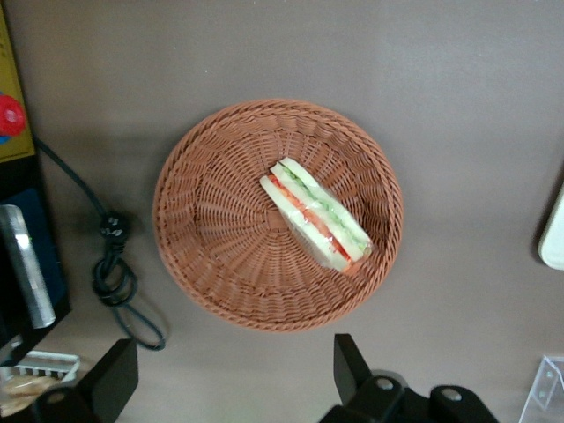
Measured in 3D, the distance from the spot at pixel 125,39 to the spot at pixel 307,37 is 20.6 cm.
Along the camera's viewing axis, the spot at pixel 416,369 is 53.9 cm out.
The depth of the spot at pixel 131,118 is 41.4 cm.
The actual distance between the spot at pixel 118,315 and the spot at pixel 199,402 is close to 20.4 cm.
The estimated depth of the spot at pixel 307,37 from the camera is 38.3 cm.
Comparing the spot at pixel 523,350 with the spot at pixel 125,39, the nearer to the camera is the spot at pixel 125,39.
